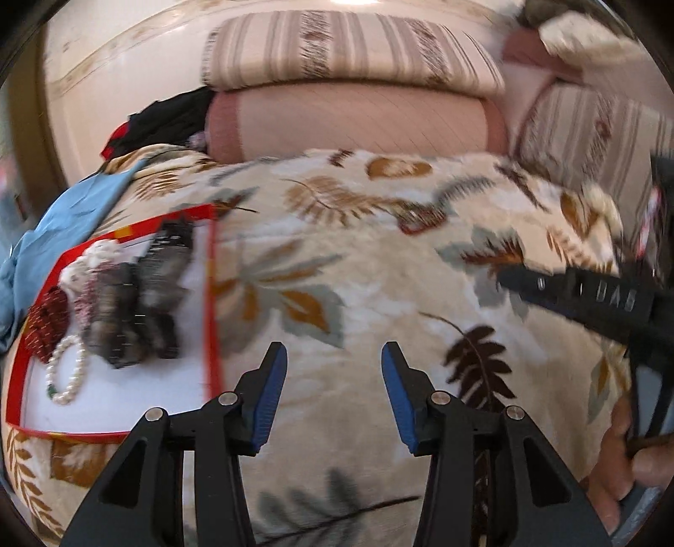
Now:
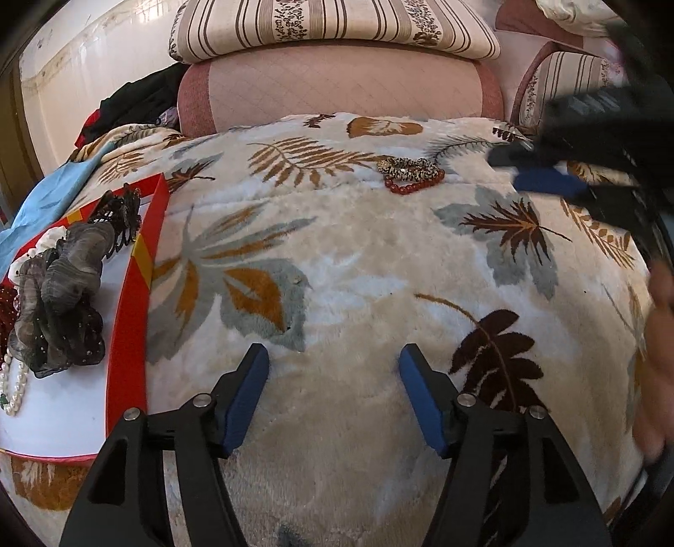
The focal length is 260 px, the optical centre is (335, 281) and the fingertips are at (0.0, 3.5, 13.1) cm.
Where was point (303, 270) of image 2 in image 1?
[339, 294]
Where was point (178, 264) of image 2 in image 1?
[238, 284]
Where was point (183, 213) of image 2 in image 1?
[234, 241]
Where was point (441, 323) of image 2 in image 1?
[438, 333]
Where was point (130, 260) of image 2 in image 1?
[206, 280]
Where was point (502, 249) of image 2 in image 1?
[488, 280]
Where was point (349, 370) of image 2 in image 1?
[374, 364]
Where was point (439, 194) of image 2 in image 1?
[442, 234]
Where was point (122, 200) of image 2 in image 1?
[184, 227]
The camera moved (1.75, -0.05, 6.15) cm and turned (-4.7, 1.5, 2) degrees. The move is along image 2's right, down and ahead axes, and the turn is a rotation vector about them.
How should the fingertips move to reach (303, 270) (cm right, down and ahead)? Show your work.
Match in image 1: (339, 294)
Lens distortion: small
Without the rotation = (339, 294) rotated by (4.7, -1.5, -2) degrees = (332, 273)
Disparity in x = 332 - 303 = 29 px
Pixels from centre = 332 - 335 = -3 px
Depth = (focal length × move right - pixels from centre × move ahead) / disparity = (260 × 1.75 - (-3) × 6.15) / 29 = (455 - (-18.45)) / 29 = 473.45 / 29 = 16.3 cm
Right of the camera = (x - centre x) × depth / focal length = (303 - 335) × 16.3 / 260 = -2.0 cm
Down from the camera = (y - centre y) × depth / focal length = (270 - 281) × 16.3 / 260 = -0.7 cm
Offset = (right, down, depth) - fingertips = (-2.0, -0.7, 16.3) - (0.0, 3.5, 13.1) = (-2.0, -4.2, 3.2) cm
If I closed now, would that point be between the fingertips? no
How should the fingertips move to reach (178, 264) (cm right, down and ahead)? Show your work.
Match in image 1: (238, 284)
Lens distortion: too large to triangulate
Depth by eye ≈ 16.2 cm
Right of the camera ≈ -11.3 cm
Down from the camera ≈ -1.3 cm
Offset = (right, down, depth) - fingertips = (-11.3, -1.3, 16.2) - (0.0, 3.5, 13.1) = (-11.3, -4.8, 3.1) cm
If I closed now, would that point be between the fingertips? no
